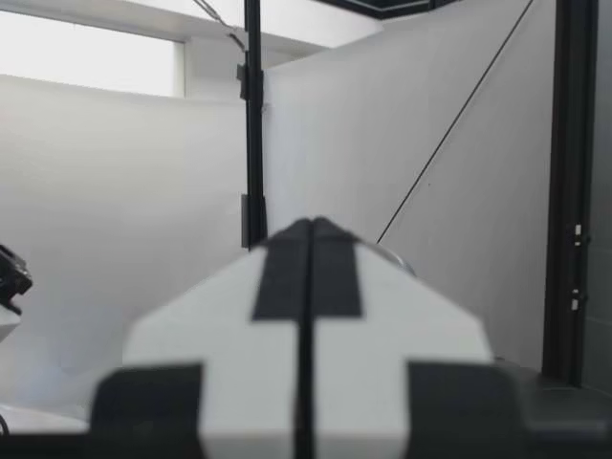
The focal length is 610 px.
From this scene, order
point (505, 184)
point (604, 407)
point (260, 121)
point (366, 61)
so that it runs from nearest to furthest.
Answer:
point (604, 407) → point (505, 184) → point (366, 61) → point (260, 121)

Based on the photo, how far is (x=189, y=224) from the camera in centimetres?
104.3

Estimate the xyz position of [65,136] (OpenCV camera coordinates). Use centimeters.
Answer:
(-39.9, -17.1, 102.1)

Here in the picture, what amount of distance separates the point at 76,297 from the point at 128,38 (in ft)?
5.301

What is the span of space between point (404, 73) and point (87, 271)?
26.12 inches

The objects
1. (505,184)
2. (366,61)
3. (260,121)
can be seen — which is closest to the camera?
(505,184)

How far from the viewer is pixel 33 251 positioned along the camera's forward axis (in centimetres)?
105.4

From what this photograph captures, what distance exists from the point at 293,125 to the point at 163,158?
0.848 feet

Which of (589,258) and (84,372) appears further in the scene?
(84,372)

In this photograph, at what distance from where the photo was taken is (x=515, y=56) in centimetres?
51.5

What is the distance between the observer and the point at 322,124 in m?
0.826

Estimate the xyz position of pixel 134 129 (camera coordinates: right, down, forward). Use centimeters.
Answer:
(-28.7, -18.4, 103.4)

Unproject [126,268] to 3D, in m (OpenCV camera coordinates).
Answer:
(-0.303, 0.052, 1.046)

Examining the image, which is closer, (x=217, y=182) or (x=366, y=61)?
(x=366, y=61)

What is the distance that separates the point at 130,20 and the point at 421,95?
2.023m

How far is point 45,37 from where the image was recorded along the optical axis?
2.291m

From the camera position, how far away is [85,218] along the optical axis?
1037mm

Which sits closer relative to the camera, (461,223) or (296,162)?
(461,223)

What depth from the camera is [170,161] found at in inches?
40.97

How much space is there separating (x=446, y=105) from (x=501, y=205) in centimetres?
12.7

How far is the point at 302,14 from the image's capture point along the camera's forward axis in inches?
94.62

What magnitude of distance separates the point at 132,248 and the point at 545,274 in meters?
0.744

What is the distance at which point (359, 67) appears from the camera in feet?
2.441
